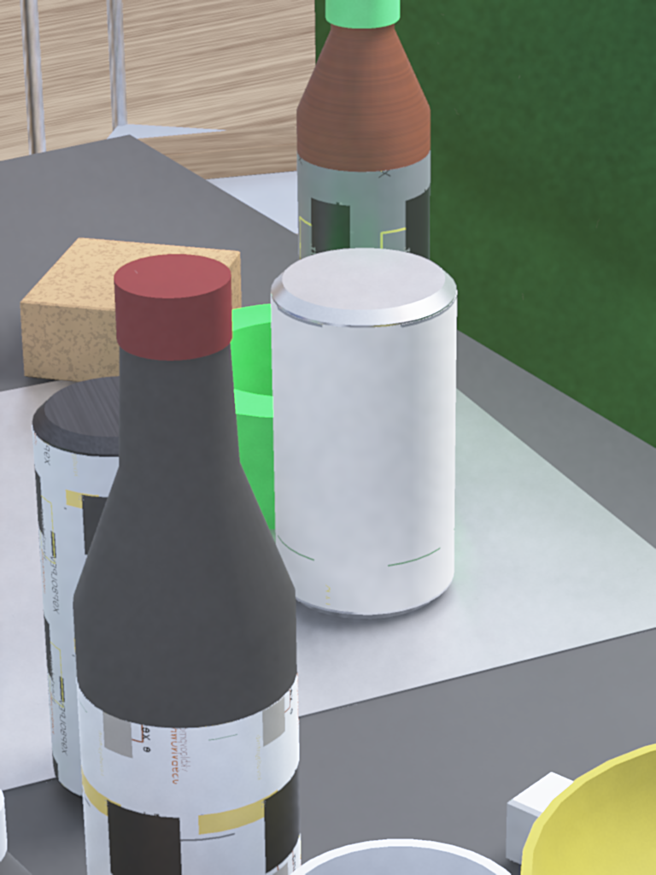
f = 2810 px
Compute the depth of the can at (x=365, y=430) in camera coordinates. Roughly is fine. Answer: Approximately 39 in
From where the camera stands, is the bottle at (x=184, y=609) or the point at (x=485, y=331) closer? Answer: The bottle at (x=184, y=609)
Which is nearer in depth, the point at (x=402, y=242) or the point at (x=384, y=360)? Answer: The point at (x=384, y=360)
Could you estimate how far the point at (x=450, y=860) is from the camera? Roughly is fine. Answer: Approximately 29 in
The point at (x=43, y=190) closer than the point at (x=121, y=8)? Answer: Yes
